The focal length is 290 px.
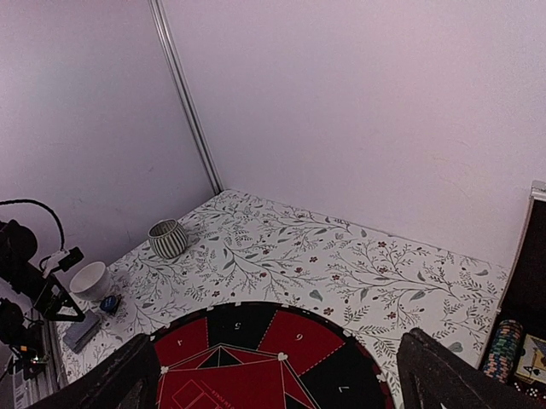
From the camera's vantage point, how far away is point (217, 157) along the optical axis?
0.952 metres

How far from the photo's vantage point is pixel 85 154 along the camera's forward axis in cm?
71.7

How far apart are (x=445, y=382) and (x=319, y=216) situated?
0.657 meters

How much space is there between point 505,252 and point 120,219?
3.257ft

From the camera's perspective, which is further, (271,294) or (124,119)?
(124,119)

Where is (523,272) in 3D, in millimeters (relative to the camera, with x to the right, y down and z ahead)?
(313, 87, 265)

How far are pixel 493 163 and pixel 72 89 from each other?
38.82 inches

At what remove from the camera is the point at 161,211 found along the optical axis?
3.031 feet

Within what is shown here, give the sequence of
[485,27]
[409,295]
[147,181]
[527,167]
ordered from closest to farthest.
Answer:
[485,27]
[527,167]
[409,295]
[147,181]

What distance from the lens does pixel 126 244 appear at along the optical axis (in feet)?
2.811

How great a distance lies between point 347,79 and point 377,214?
0.926 ft

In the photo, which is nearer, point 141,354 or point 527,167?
point 141,354

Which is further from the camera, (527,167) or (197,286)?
(197,286)

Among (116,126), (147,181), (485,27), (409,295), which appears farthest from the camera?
(147,181)

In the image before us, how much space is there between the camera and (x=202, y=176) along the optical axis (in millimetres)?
1003

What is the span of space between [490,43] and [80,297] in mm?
934

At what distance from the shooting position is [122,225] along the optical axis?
2.744 feet

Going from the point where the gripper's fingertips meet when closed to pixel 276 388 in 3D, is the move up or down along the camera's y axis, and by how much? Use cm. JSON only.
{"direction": "down", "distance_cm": 21.3}

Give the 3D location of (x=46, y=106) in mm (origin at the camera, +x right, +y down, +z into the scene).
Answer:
(-632, -267, 605)

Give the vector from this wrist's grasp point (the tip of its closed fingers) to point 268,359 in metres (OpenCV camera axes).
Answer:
(-0.011, 0.189, 0.313)

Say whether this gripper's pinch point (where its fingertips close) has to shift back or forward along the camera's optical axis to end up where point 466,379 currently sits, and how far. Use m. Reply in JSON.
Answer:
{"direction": "back", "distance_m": 0.038}

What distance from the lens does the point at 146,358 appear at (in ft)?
0.286

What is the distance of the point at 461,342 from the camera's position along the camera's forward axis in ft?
1.085

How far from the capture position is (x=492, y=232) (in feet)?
1.321

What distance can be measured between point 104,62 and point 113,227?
1.659ft

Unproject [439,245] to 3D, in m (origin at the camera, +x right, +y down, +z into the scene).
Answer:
(0.324, 0.084, 0.503)

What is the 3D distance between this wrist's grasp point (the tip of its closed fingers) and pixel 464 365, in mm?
62
